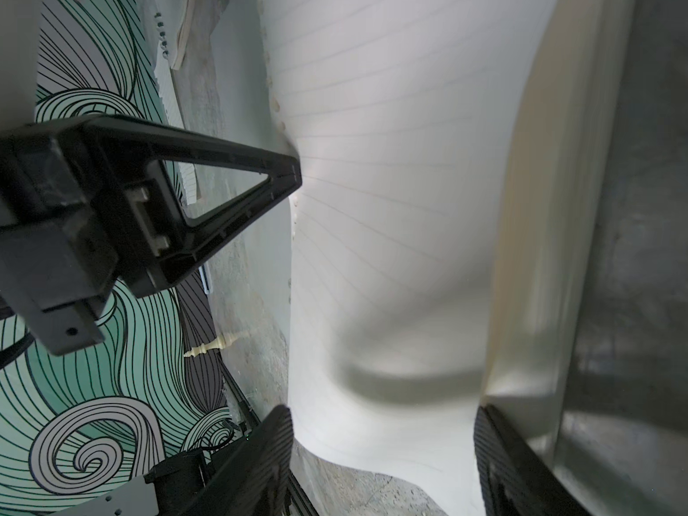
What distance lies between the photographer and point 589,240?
0.212 ft

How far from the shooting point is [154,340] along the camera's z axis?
662 millimetres

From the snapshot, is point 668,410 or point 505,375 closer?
point 668,410

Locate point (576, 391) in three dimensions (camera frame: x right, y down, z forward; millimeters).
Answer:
(64, 34, 75)

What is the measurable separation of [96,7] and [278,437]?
0.782 m

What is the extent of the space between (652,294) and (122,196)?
16.5 centimetres

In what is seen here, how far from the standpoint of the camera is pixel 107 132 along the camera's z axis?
11.7cm

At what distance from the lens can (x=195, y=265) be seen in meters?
0.148

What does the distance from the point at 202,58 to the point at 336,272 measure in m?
0.250

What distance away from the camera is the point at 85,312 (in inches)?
4.59

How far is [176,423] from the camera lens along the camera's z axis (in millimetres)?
707

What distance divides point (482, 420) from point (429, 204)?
0.210ft

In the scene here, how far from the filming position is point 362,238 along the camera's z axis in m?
0.125

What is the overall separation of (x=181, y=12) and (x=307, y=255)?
0.932ft

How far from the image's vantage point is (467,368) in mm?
99

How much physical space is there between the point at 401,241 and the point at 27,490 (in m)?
0.849

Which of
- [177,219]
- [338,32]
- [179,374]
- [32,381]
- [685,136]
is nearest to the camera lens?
[685,136]

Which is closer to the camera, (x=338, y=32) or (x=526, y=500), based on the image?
(x=526, y=500)

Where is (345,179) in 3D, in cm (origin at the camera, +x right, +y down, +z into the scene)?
(0.2, -3.1, 12.5)

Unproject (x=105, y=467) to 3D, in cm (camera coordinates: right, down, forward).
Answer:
(-46.3, 38.5, 65.7)

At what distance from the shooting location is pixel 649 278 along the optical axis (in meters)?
0.058

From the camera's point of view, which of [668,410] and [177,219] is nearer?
[668,410]

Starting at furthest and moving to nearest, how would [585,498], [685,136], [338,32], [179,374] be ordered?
[179,374] → [338,32] → [585,498] → [685,136]
